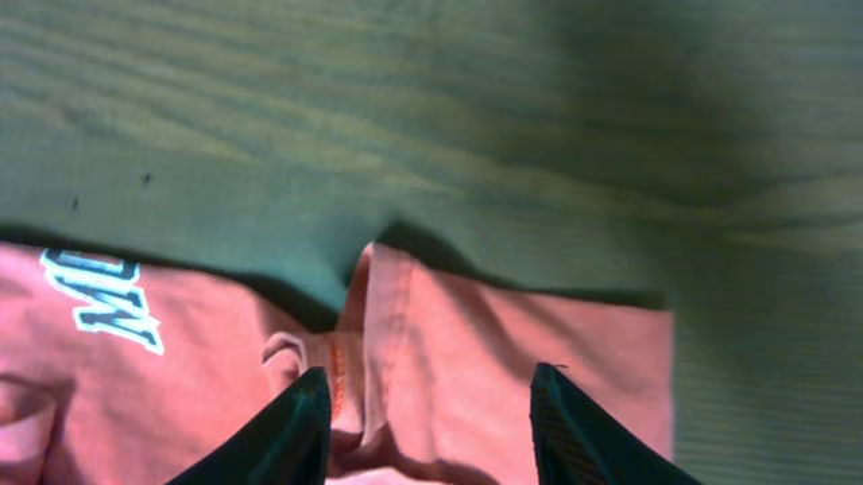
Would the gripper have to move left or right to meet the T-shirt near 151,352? From what I can see, left.
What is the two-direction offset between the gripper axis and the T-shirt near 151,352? Go 137 millimeters to the left and 68 millimeters down.
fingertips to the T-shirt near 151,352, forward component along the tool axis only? Roughly 99 millimeters ahead of the tips.
